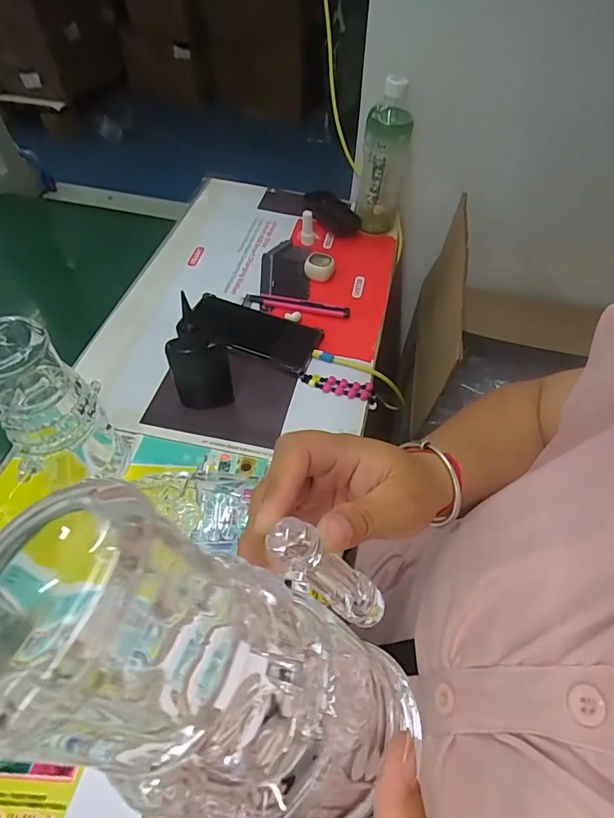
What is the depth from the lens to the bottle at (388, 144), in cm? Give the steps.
Opposite edges: (396, 75), (373, 233)
Real size across the view ~ 23.0 cm
Size in pixels = sqrt((396 - 373)**2 + (233 - 75)**2) = 160 px
Focal length ~ 450 px
Depth = focal length * real size / size in pixels = 450 * 23.0 / 160 = 64.7 cm
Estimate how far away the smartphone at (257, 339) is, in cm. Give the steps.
Opposite edges: (191, 314), (312, 354)
Real size across the view ~ 15.6 cm
Size in pixels = sqrt((312 - 191)**2 + (354 - 314)**2) = 127 px
Depth = focal length * real size / size in pixels = 450 * 15.6 / 127 = 55.3 cm
